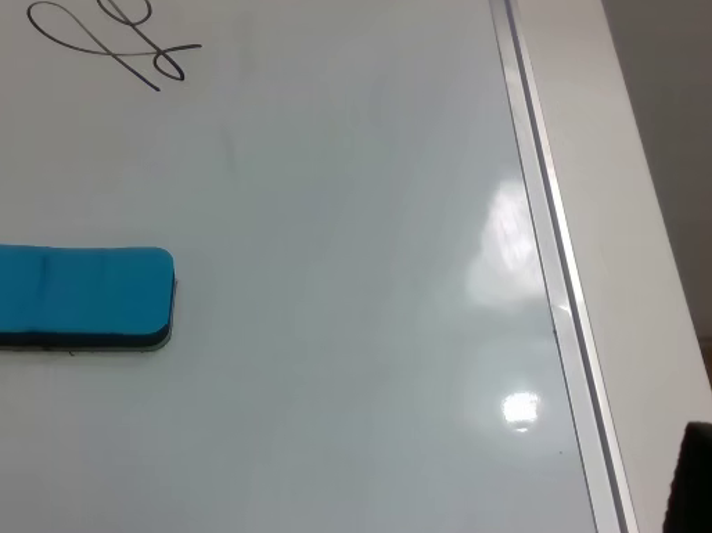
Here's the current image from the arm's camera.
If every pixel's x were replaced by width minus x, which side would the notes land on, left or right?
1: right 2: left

1

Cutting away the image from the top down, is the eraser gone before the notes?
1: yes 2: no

2

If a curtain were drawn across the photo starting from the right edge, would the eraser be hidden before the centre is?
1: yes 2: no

2

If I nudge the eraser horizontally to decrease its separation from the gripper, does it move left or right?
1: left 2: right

2

